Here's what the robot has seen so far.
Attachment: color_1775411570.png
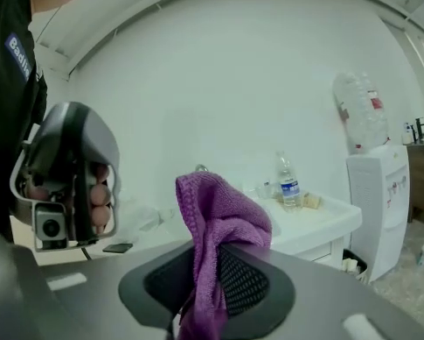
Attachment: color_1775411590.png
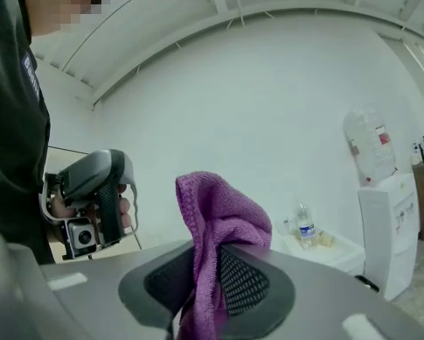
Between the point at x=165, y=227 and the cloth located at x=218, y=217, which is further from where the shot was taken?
The point at x=165, y=227.
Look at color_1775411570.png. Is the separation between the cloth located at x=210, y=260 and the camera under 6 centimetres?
No.
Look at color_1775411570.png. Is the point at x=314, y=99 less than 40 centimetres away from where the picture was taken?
No.
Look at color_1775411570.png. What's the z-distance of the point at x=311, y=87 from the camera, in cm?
63.0 centimetres.
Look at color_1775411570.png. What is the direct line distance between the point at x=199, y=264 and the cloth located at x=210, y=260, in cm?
0.9 centimetres.
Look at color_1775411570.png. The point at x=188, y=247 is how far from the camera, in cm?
8.5 centimetres.
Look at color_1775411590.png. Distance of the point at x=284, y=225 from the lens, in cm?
69.4 centimetres.
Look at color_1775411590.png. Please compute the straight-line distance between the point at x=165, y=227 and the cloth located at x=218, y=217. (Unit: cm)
107.8 centimetres.
